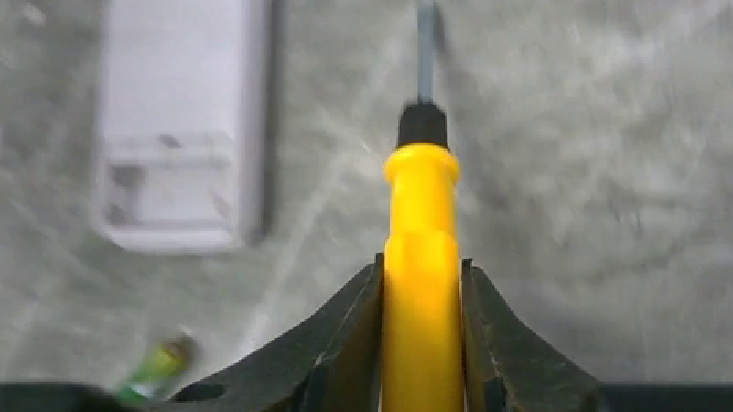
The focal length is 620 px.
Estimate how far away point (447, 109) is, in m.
0.193
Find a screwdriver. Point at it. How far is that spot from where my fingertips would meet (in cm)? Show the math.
Where the fingertips would meet: at (422, 279), depth: about 14.9 cm
Screwdriver: at (423, 346), depth: about 12.1 cm
Forward = object depth - fingertip depth = 12.1 - 14.9 = -2.8 cm
Right of the fingertips: about 0.1 cm
Down from the fingertips: about 1.0 cm
Total distance = sqrt(forward^2 + right^2 + down^2) = sqrt((-2.8)^2 + 0.1^2 + 1.0^2) = 3.0 cm
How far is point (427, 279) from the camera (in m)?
0.130
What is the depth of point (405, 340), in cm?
12.2
